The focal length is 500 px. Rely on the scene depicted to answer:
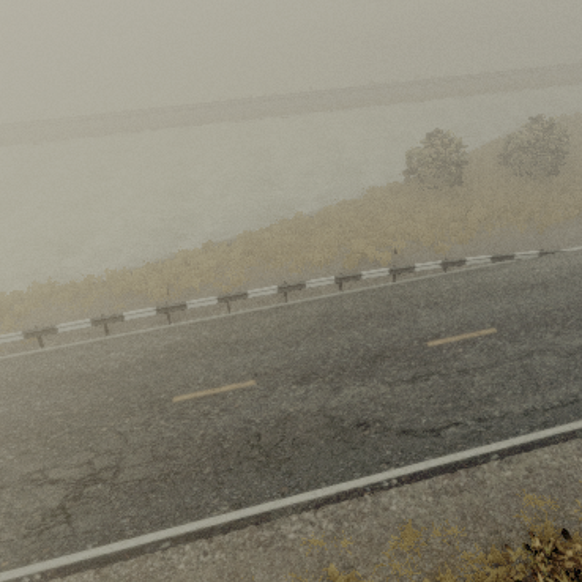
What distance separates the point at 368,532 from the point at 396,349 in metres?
5.37

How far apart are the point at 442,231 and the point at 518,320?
6.20m

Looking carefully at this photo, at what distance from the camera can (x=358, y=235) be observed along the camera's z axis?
21485 mm

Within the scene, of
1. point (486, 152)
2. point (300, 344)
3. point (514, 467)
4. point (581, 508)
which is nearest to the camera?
point (581, 508)

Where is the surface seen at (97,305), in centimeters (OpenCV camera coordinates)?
(-709, 38, 1907)

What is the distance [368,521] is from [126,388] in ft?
24.4

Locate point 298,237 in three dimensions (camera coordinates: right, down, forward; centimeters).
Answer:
(36, -244, 2187)

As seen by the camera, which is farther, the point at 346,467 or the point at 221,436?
the point at 221,436

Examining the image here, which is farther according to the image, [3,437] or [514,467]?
[3,437]

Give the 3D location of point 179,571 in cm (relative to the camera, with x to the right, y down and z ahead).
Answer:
(-216, 536, 1089)

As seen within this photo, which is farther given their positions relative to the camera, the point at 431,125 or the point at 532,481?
the point at 431,125

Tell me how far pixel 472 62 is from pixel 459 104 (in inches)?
914

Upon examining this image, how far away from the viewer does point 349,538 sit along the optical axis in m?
11.1

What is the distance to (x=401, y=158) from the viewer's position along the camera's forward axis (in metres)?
31.0

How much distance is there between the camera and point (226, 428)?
13.4 metres

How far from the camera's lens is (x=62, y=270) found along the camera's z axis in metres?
22.4

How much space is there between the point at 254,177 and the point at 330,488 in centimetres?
2200

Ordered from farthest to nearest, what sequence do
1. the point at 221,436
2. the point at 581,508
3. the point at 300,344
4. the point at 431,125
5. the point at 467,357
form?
1. the point at 431,125
2. the point at 300,344
3. the point at 467,357
4. the point at 221,436
5. the point at 581,508

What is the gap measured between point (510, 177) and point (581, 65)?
109 feet

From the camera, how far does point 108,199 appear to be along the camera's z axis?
29.5m

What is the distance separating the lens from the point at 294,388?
46.7 feet

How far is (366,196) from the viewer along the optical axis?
24788 mm
